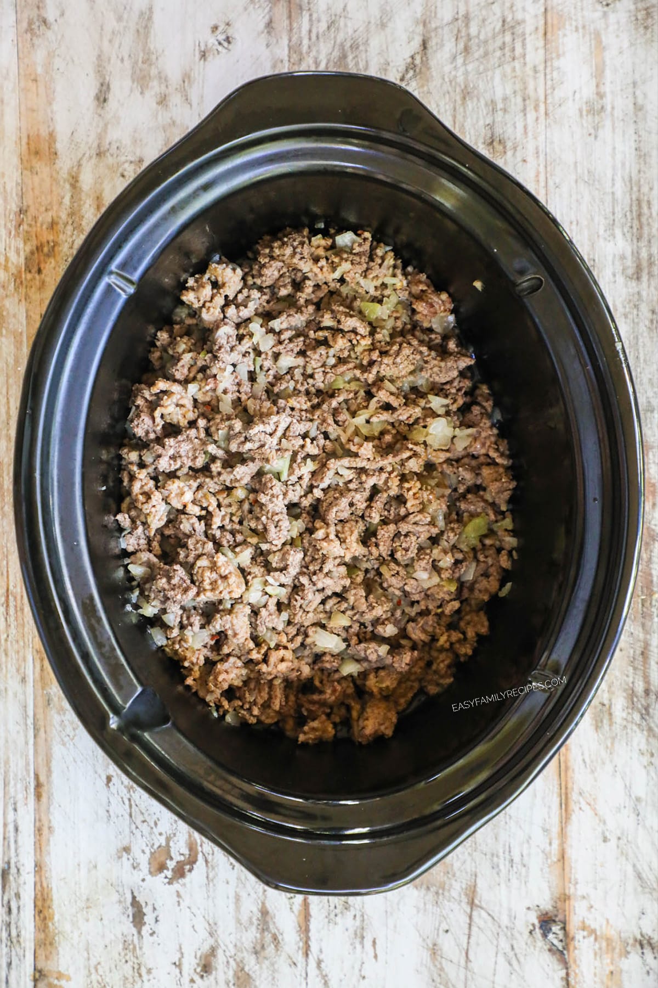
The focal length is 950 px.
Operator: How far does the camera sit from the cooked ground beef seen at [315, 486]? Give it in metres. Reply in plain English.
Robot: The distance from the camera to the cooked ground beef seen at [315, 486] is 0.44 meters.
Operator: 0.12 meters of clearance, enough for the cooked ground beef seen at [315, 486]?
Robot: no
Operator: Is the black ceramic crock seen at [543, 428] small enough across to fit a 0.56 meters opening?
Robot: yes
